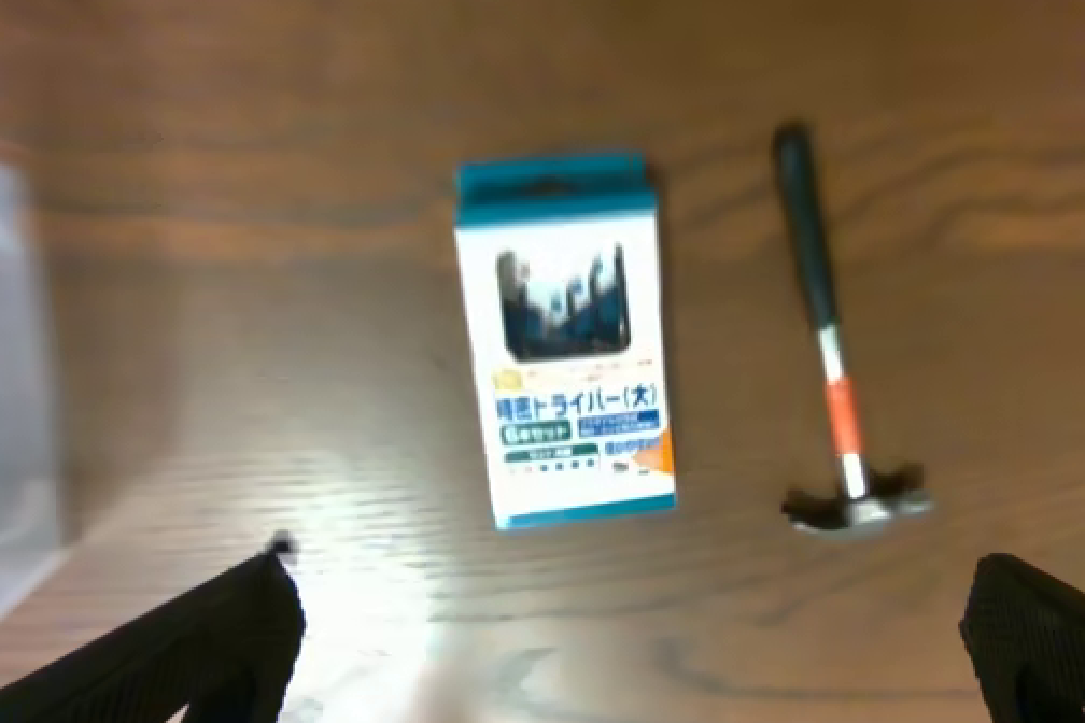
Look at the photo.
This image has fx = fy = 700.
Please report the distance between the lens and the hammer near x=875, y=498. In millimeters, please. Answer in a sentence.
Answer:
The distance from the camera to the hammer near x=875, y=498 is 329mm.
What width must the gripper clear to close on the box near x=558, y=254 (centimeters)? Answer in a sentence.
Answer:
The box near x=558, y=254 is roughly 7.5cm across.
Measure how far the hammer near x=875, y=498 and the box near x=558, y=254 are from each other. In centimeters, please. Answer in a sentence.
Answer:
The segment joining the hammer near x=875, y=498 and the box near x=558, y=254 has a length of 18.8cm.
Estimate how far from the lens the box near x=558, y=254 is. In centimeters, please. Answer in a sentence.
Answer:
From where the picture was taken, the box near x=558, y=254 is about 26.8cm away.
